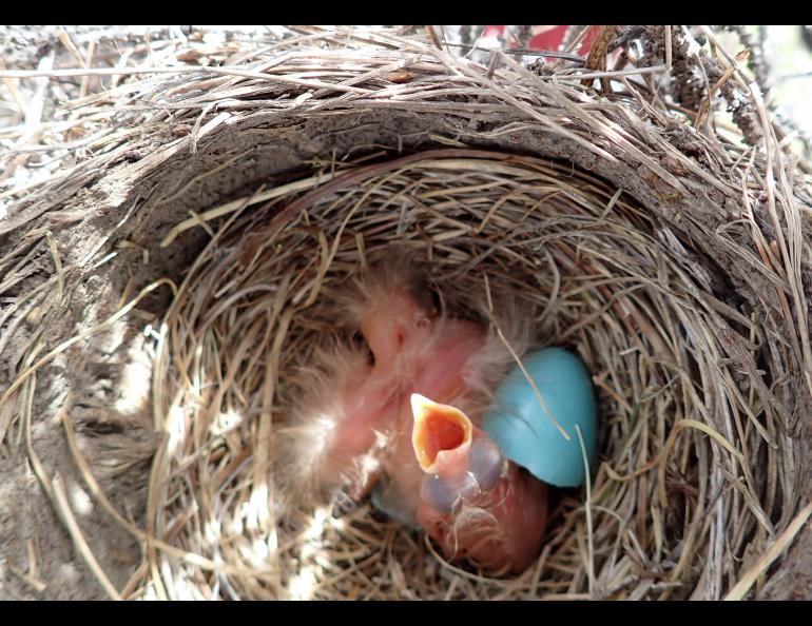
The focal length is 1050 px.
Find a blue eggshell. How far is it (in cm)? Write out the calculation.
Position in the image: (536, 424)
Edge pixels: (540, 351), (553, 484)
Apparent span = √((553 − 540)² + (484 − 351)²) = 134 px
True span ≈ 2.4 cm
Distance from the camera = focal length × true span ÷ apparent span = 1050 × 2.4 ÷ 134 = 18.8 cm
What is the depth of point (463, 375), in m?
0.20
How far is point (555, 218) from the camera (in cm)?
18.5
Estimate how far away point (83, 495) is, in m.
0.18
